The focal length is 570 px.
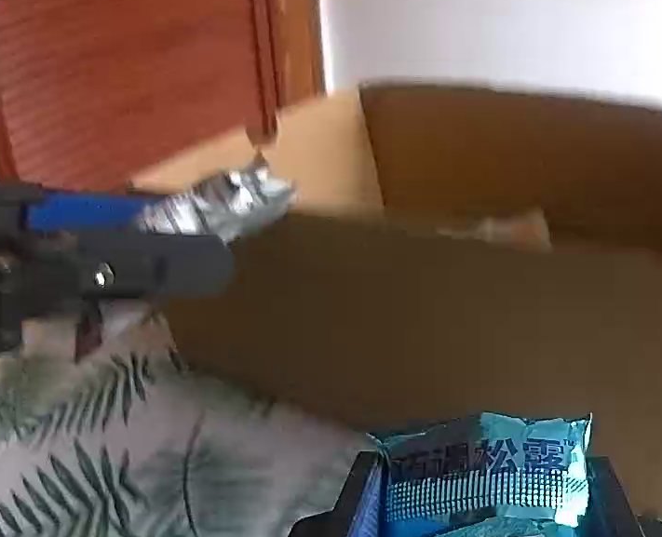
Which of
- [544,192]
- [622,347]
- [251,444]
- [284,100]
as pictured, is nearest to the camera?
[622,347]

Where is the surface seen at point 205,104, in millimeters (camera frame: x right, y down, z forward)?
(-284, -350, 1193)

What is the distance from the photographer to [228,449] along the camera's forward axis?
286 millimetres

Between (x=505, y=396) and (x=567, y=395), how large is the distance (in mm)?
26

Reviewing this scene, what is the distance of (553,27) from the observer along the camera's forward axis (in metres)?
1.780

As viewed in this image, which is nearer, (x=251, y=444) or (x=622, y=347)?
(x=622, y=347)

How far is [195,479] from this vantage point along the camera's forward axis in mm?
270

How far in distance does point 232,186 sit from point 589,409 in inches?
5.72

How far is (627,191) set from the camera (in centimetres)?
35.7

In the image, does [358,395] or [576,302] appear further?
[358,395]

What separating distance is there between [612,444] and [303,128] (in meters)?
0.305

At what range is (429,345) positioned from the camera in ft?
0.715

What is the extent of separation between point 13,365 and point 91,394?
106 mm

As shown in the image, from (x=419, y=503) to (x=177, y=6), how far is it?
3.857 feet

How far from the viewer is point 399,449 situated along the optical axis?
0.362 ft

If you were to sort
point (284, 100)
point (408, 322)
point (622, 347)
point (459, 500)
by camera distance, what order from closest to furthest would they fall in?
point (459, 500) → point (622, 347) → point (408, 322) → point (284, 100)

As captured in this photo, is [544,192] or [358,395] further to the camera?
[544,192]

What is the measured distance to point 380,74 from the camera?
2252mm

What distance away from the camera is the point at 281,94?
1376 millimetres

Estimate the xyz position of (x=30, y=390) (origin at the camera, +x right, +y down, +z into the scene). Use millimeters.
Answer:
(-220, 78, 363)

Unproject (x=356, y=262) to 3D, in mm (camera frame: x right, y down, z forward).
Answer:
(10, -2, 219)

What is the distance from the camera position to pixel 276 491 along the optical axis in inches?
10.06

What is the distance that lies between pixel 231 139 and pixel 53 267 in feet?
0.820
